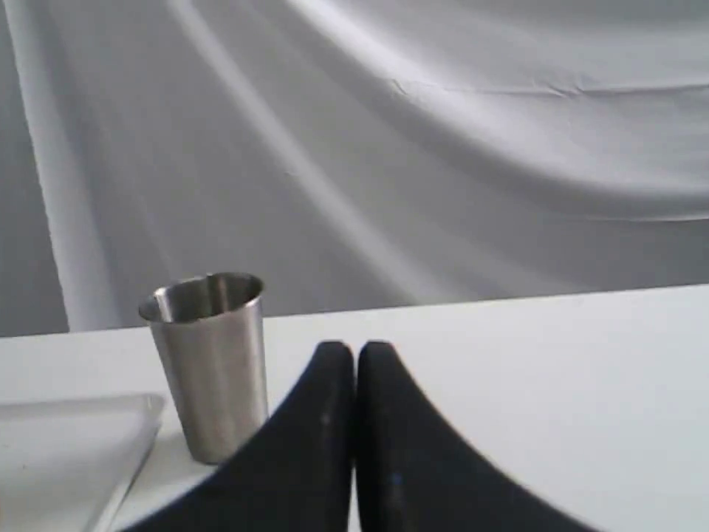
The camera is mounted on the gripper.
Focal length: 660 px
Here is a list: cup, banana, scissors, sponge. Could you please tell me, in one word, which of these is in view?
Cup
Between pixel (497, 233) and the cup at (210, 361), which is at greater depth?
Pixel (497, 233).
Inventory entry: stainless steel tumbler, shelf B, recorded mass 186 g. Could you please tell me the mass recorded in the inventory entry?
186 g
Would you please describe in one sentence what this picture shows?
A silver metal cup stands on a white table beside a pale tray-like object, with a light grey cloth hanging behind and dark gripper fingers in the foreground.
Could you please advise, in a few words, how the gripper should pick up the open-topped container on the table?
Grasp its sides gently, keeping it upright.
